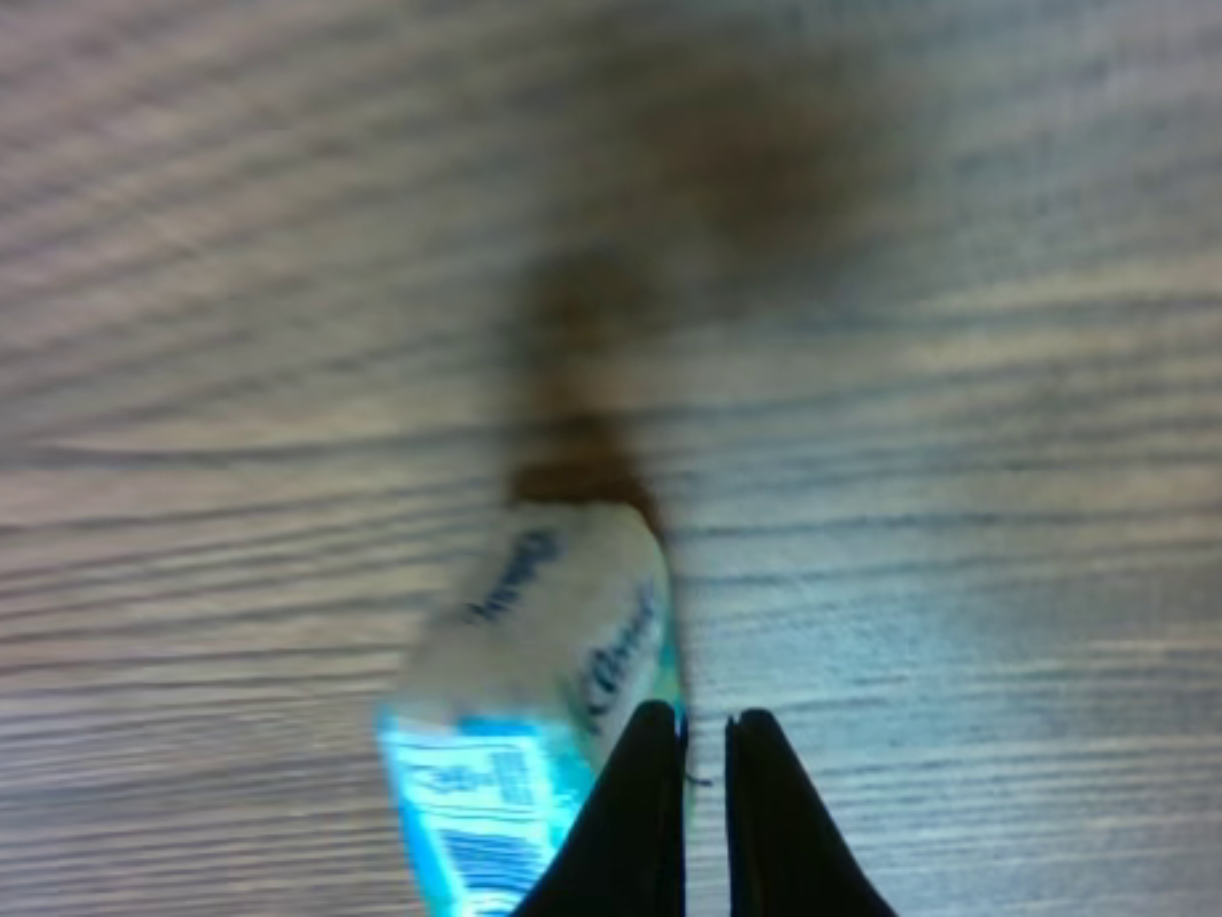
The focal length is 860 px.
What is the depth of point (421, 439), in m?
0.142
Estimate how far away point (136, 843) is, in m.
0.180
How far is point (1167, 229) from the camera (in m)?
0.125
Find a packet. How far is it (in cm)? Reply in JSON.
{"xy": [532, 692], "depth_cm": 10.0}
